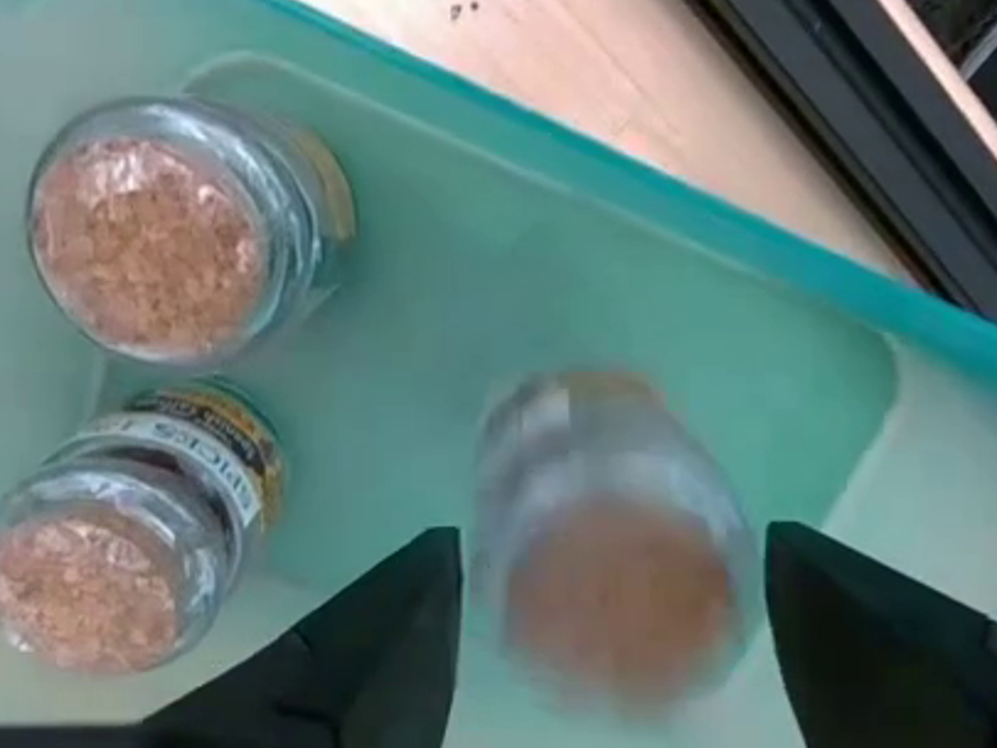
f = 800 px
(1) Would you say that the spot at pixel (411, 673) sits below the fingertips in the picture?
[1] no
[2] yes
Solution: 2
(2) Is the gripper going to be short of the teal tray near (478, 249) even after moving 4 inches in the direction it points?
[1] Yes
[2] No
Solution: 2
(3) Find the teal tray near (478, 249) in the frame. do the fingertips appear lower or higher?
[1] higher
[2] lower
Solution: 2
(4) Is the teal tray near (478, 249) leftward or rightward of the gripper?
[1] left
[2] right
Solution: 1
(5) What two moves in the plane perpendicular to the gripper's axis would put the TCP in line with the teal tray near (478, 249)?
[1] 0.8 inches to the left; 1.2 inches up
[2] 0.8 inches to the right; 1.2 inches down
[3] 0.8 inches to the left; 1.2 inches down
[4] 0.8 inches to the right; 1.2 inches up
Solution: 1
